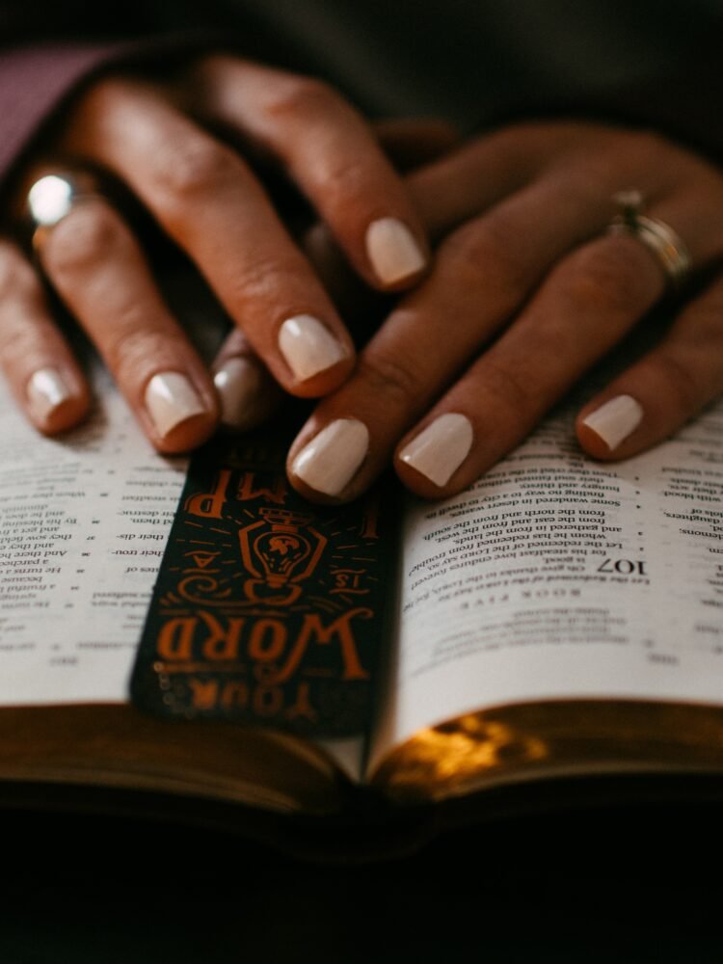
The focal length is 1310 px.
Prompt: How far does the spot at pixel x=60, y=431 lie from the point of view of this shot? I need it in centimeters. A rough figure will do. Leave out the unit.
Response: 30

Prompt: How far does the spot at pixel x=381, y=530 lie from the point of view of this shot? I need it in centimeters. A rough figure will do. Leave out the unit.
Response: 28

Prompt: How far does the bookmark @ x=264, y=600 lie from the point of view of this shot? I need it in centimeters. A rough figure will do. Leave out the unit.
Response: 26

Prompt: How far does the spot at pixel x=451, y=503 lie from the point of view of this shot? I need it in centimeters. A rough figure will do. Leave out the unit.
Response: 28

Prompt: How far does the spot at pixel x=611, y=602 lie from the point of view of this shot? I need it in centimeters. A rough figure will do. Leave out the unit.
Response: 26

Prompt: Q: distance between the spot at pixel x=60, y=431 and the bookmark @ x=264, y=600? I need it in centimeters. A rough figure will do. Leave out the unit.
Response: 7

